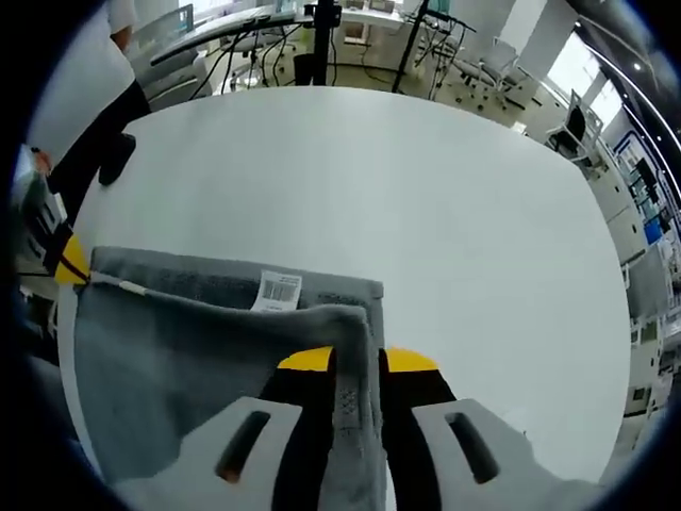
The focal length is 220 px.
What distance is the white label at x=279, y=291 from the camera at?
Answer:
roughly 6.1 inches
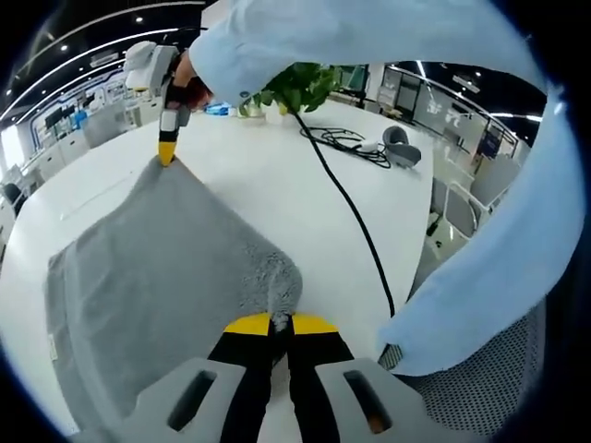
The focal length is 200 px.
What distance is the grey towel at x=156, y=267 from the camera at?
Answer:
roughly 6.9 inches
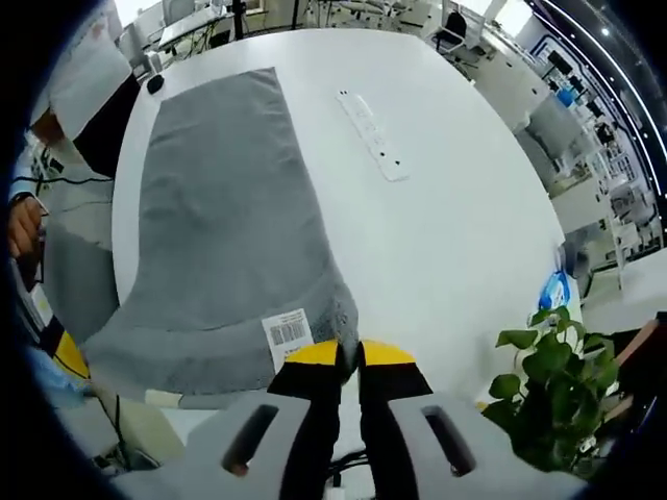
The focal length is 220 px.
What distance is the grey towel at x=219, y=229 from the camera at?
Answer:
roughly 12.3 inches
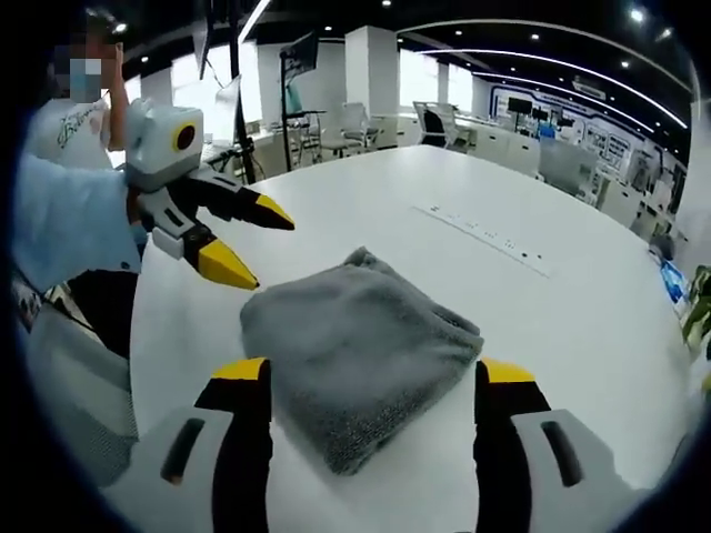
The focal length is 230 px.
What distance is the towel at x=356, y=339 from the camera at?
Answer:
roughly 6.9 inches
